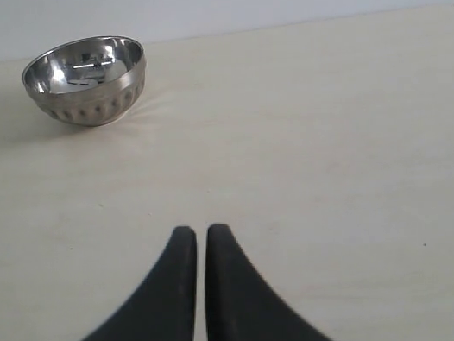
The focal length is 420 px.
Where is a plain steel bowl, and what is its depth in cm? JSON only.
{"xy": [106, 72], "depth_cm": 51.1}
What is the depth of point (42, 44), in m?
0.67
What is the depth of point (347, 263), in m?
0.30
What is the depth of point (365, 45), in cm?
57.5
